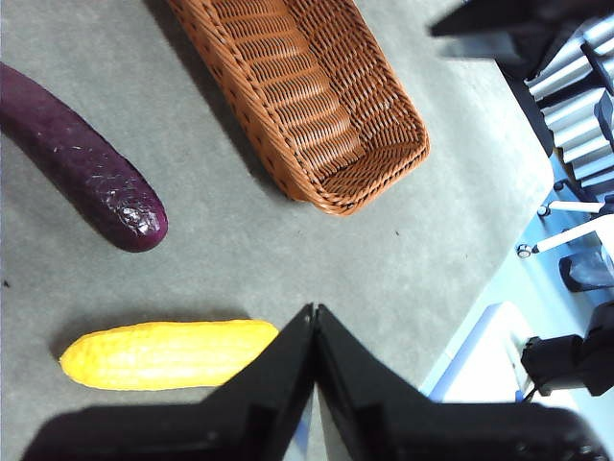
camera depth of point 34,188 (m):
0.269
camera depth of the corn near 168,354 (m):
0.246
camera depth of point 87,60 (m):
0.318
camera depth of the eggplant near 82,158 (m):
0.255
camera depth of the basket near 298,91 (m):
0.429
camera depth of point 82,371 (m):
0.227
